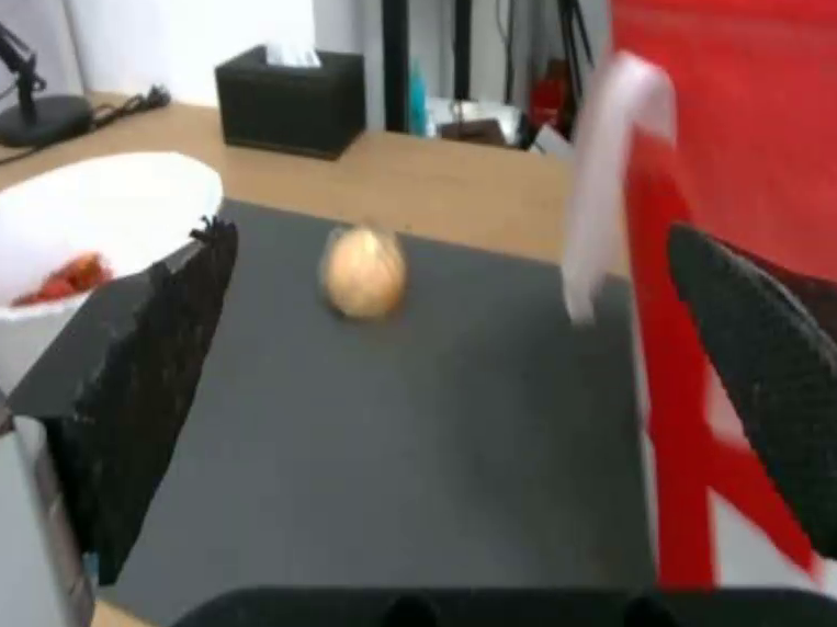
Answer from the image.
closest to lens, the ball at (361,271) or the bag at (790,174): the bag
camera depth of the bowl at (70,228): 55 centimetres
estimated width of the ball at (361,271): 8 centimetres
